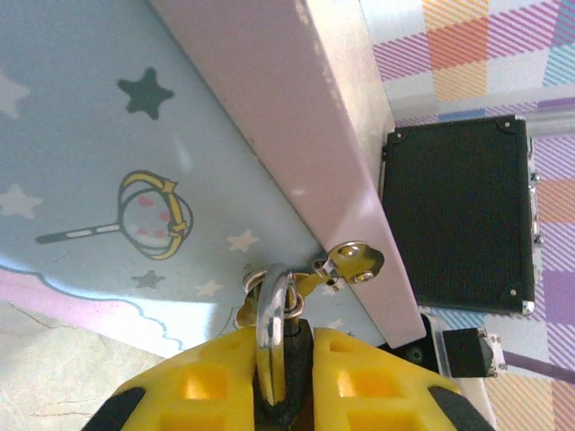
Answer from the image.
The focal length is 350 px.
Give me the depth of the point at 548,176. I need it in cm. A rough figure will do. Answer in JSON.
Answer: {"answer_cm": 65}
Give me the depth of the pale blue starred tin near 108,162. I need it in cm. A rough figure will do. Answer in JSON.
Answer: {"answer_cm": 7}
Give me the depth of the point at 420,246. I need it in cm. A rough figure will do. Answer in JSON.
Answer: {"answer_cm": 53}
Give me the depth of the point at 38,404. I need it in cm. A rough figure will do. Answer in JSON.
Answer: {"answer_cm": 13}
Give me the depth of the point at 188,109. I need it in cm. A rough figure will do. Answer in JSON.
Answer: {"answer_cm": 6}
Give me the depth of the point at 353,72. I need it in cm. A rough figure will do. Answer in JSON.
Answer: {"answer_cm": 48}
